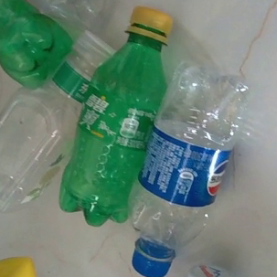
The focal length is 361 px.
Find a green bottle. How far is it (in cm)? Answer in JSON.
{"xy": [111, 138], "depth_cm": 24.7}
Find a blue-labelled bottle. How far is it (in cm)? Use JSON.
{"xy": [184, 168], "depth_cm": 22.6}
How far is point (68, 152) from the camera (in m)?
0.293
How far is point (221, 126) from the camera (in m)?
0.221
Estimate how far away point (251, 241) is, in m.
0.264
